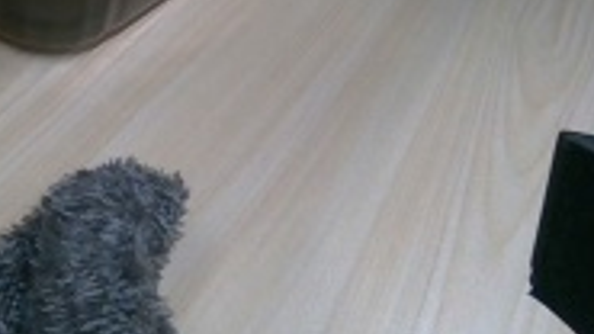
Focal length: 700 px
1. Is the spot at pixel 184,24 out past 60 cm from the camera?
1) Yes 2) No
2
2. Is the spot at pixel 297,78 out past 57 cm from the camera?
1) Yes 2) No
2
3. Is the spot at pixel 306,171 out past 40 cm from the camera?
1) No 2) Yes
1
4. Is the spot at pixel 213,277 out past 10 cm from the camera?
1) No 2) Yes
2
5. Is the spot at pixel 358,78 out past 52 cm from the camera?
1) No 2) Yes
1
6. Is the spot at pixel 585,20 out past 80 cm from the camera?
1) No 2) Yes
1
